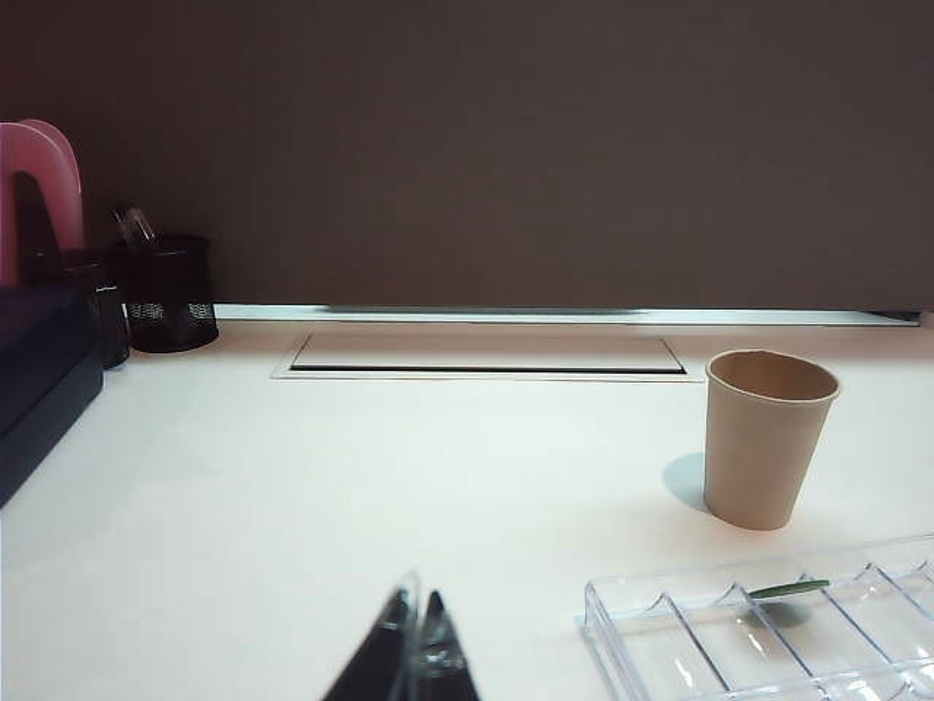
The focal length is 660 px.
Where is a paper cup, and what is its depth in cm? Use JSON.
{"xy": [765, 440], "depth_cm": 37.0}
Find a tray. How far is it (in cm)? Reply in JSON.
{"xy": [628, 619], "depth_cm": 32.8}
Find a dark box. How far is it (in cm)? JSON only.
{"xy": [38, 389], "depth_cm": 44.9}
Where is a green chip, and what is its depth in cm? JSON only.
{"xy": [788, 589], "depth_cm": 31.8}
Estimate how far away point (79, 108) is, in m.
0.620
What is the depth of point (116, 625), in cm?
32.1
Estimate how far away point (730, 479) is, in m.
0.394
